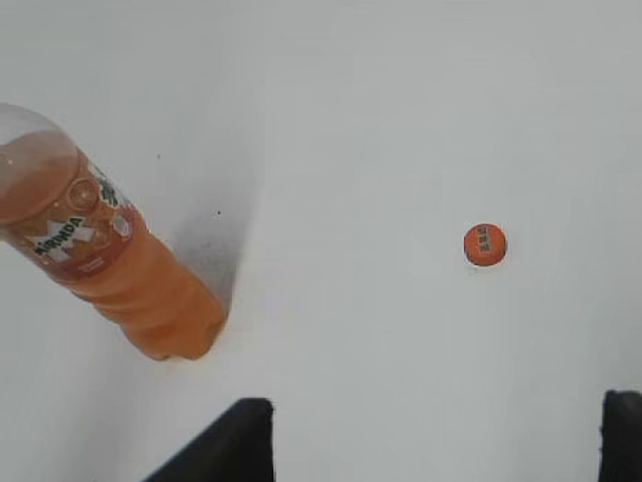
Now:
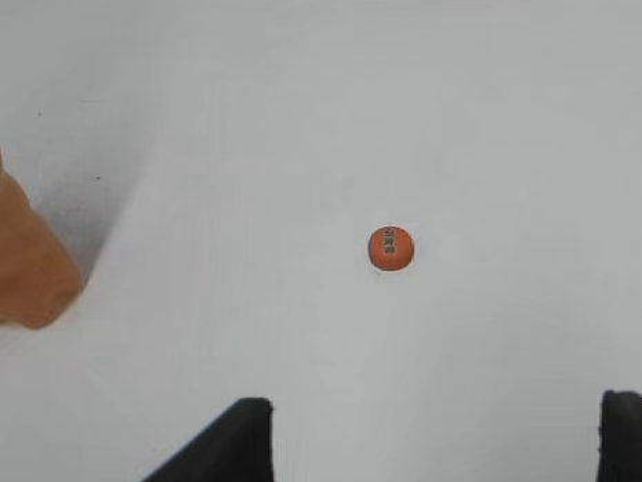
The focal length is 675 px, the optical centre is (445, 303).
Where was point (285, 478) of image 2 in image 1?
[419, 471]
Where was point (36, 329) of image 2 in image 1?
[195, 359]
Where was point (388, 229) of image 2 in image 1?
[481, 227]
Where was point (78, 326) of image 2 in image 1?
[228, 351]
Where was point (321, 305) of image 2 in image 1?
[428, 309]
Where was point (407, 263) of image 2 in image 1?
[502, 258]
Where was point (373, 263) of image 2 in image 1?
[470, 260]
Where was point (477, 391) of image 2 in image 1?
[580, 377]
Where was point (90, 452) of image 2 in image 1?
hidden
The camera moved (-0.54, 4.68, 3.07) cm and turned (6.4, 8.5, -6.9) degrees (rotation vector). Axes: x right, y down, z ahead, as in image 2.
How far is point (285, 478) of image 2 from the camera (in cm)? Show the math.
Same point in image 1: (419, 471)
Lens distortion: small
Without the rotation = (419, 471) rotated by (-6.4, -8.5, 6.9) degrees = (289, 547)
Disparity in y = 547 - 478 = 69 px
Pixels from centre = 547 - 303 = 244 px
Depth = (focal length · move down - pixels from centre · move ahead) / disparity = (675 · 4.68 - 244 · 3.07) / 69 = (3159 - 749.08) / 69 = 2409.92 / 69 = 34.9 cm
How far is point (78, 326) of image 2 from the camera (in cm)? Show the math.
Same point in image 1: (228, 351)
Lens distortion: small
Without the rotation = (228, 351) rotated by (-6.4, -8.5, 6.9) degrees = (98, 398)
Disparity in y = 398 - 326 = 72 px
Pixels from centre = 398 - 303 = 95 px
Depth = (focal length · move down - pixels from centre · move ahead) / disparity = (675 · 4.68 - 95 · 3.07) / 72 = (3159 - 291.65) / 72 = 2867.35 / 72 = 39.8 cm
